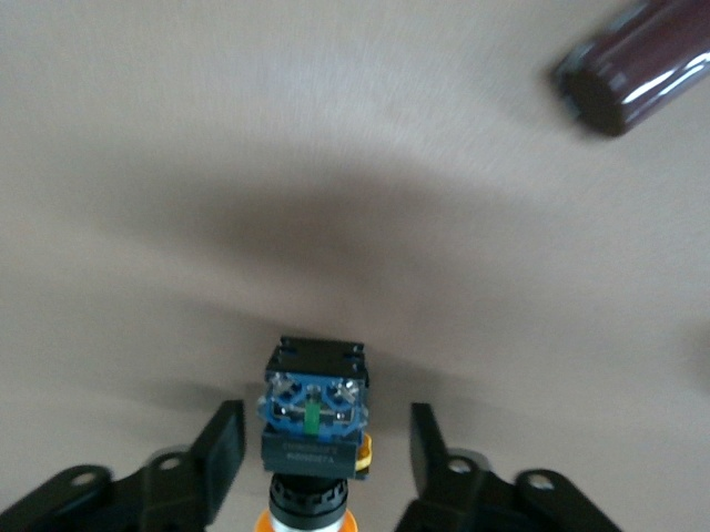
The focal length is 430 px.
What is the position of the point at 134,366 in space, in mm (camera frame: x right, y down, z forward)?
(-88, 39, 168)

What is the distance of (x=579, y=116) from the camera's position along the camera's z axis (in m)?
0.141

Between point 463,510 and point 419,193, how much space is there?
0.322 ft

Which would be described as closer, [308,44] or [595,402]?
[308,44]

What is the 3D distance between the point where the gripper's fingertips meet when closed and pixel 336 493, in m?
0.024

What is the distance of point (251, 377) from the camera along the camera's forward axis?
6.65 inches

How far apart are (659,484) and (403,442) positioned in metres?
0.112

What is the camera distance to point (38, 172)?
14.9 cm

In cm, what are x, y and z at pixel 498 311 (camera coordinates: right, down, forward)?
(5.3, 1.7, 16.2)

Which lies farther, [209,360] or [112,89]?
[209,360]

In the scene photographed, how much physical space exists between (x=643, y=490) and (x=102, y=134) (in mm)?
256

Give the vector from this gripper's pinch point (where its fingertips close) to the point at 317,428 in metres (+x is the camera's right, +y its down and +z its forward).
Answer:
(-0.003, -0.006, -0.020)

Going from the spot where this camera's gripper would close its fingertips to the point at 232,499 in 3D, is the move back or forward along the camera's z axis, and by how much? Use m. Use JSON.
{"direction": "forward", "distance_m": 0.020}

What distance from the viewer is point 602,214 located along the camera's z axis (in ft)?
0.501

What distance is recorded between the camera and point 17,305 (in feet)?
0.529

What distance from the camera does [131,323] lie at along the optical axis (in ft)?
0.535

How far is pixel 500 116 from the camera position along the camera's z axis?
0.144 m

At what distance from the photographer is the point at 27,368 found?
16.8 centimetres

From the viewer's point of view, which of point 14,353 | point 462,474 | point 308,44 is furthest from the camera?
point 14,353

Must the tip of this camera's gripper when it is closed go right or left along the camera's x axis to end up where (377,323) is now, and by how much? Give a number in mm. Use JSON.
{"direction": "right", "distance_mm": 18}

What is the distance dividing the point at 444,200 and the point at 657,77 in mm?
69

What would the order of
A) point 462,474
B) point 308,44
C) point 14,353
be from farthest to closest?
point 14,353, point 308,44, point 462,474

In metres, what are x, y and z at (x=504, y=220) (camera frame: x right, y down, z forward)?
(0.052, -0.017, 0.153)

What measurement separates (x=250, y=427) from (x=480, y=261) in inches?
4.46

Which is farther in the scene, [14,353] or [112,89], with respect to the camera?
[14,353]

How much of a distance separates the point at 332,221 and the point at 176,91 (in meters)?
0.067

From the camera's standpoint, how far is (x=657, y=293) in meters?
0.160
